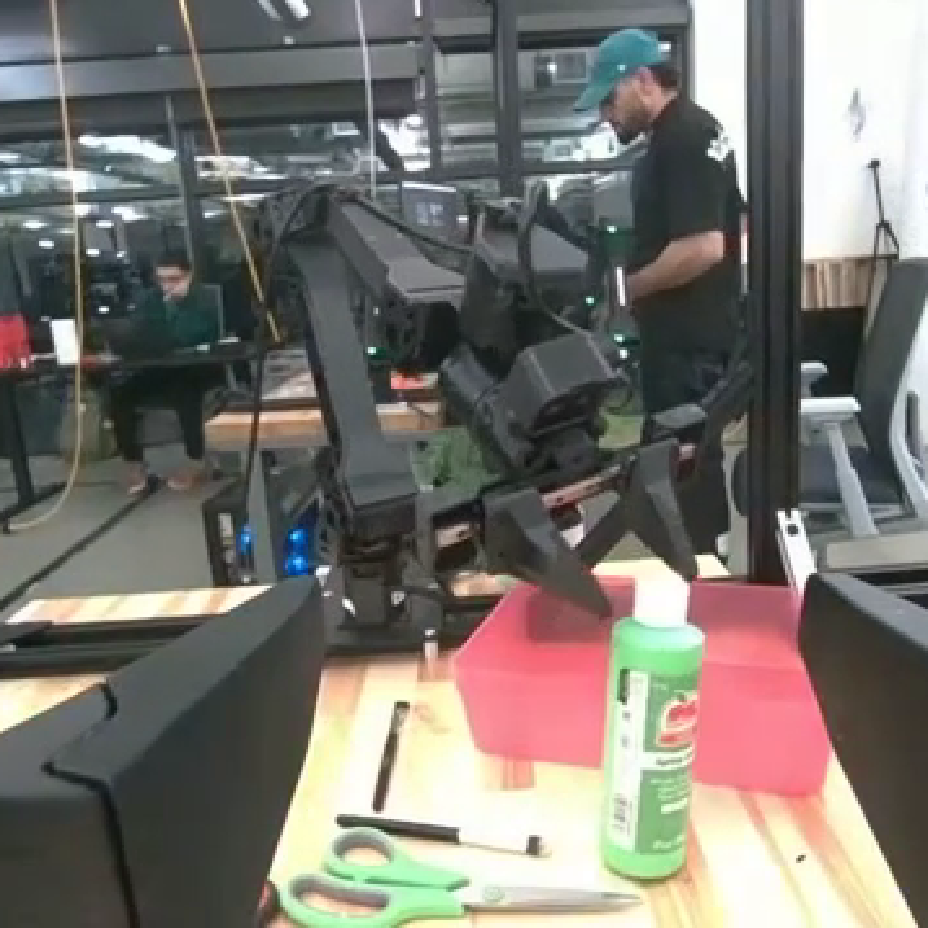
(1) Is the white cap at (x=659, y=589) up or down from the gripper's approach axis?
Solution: down
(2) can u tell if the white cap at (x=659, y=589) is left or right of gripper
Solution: right
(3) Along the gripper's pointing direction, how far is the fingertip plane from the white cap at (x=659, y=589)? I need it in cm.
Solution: 30.1
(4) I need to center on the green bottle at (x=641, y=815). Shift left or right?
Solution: right
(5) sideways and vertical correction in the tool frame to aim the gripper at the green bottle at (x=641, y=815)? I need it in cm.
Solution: 6.5 right / 27.3 down
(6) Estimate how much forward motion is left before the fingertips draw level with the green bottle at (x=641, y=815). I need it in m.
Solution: 0.264
